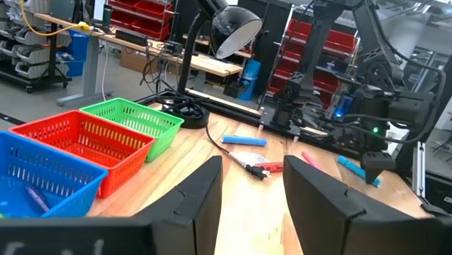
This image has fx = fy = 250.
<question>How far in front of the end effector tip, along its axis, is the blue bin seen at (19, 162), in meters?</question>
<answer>0.184 meters</answer>
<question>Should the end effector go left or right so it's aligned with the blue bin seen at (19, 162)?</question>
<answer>left</answer>
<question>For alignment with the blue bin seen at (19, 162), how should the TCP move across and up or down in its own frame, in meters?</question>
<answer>left: 0.278 meters, down: 0.098 meters</answer>
